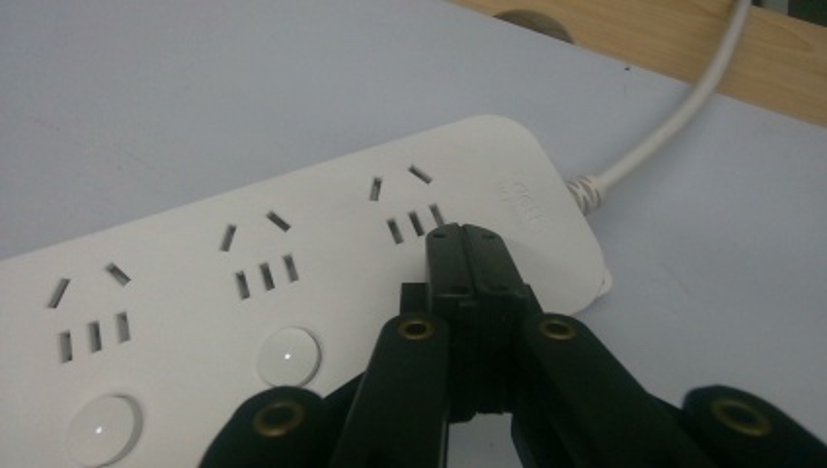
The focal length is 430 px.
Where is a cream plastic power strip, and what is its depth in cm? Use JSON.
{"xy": [229, 297], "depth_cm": 11.2}
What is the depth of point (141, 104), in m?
0.17
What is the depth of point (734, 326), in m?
0.15
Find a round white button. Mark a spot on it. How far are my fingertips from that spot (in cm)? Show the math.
Where the fingertips would meet: pixel (446, 258), depth ≈ 11.2 cm
Round white button: pixel (104, 428), depth ≈ 9.7 cm
Ahead = object depth − fingertip depth = 9.7 − 11.2 = -1.5 cm
Right of the fingertips ≈ -8.0 cm
Down from the fingertips ≈ 3.8 cm
Distance = √(ahead² + right² + down²) = √((-1.5)² + (-8.0)² + 3.8²) = 9.0 cm
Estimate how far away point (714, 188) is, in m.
0.17
